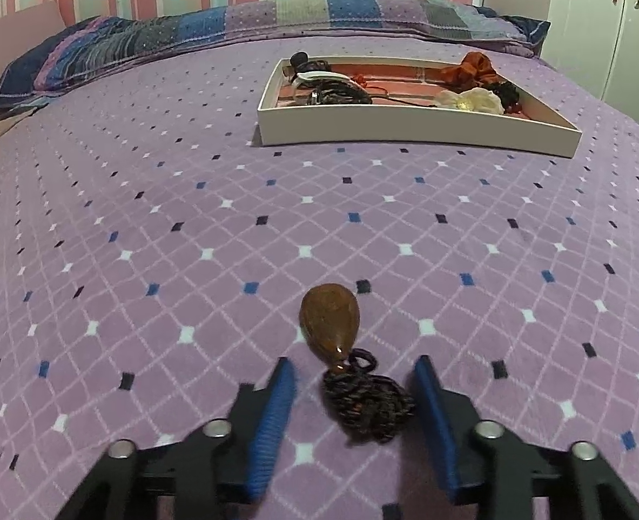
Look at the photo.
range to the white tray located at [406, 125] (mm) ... 266
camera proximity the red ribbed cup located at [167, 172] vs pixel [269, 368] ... Not visible.
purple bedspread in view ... Yes.
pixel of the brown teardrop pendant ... [329, 322]
